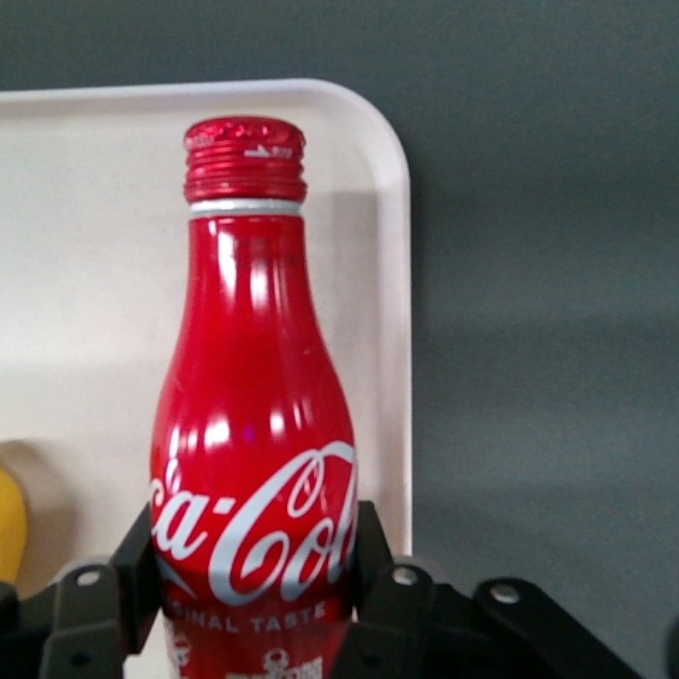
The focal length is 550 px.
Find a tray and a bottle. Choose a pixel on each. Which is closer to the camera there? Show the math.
Tray: at (9, 232), depth: about 19.5 cm
Bottle: at (251, 460), depth: about 10.8 cm
Comparison: 10.8 < 19.5
Closer: bottle
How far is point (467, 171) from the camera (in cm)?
18.7
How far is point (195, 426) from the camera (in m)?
0.11
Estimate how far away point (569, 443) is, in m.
0.19
